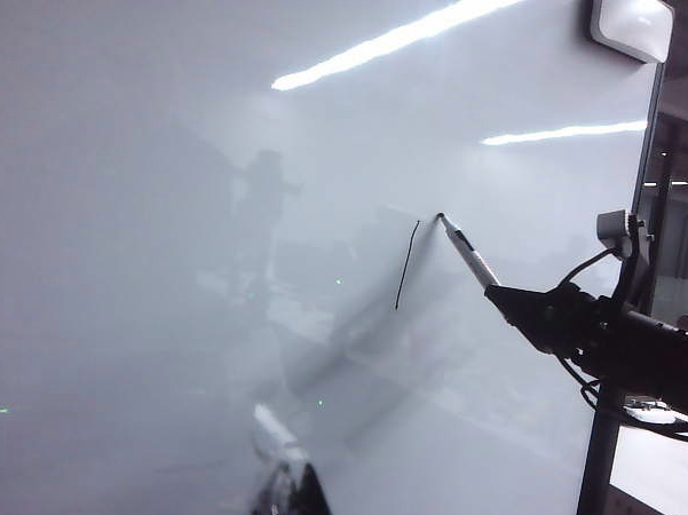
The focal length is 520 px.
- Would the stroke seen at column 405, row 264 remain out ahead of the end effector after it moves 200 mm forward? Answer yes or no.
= yes
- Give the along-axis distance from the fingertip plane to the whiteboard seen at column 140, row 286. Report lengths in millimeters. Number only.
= 292
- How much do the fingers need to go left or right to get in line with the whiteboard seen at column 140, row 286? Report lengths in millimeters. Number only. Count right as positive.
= -156
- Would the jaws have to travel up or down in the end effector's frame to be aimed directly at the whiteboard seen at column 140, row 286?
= down
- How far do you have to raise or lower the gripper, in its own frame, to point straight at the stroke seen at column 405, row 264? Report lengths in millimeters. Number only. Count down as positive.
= 166
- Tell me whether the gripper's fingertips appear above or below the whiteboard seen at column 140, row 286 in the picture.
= below
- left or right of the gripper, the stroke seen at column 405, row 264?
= right
